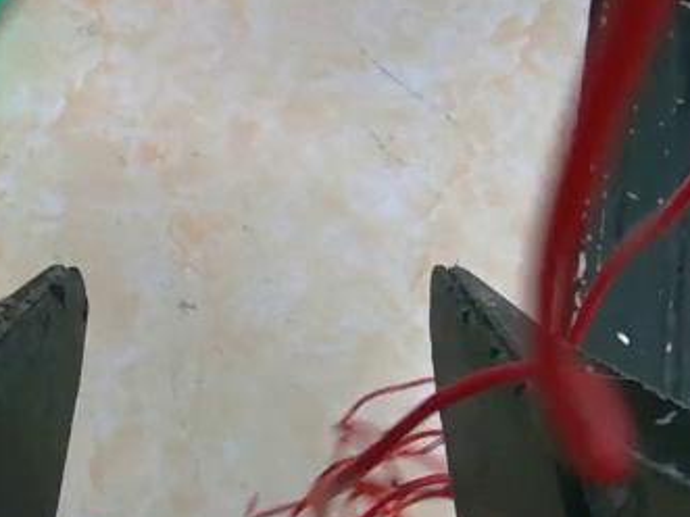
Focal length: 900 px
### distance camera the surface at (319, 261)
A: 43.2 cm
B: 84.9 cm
A

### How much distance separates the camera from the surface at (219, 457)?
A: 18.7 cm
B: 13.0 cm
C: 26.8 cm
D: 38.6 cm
D

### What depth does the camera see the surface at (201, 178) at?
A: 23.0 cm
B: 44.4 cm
B

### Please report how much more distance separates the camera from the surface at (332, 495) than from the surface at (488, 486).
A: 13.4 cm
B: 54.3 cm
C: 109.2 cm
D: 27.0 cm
D

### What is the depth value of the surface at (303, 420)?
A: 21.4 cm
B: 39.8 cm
B

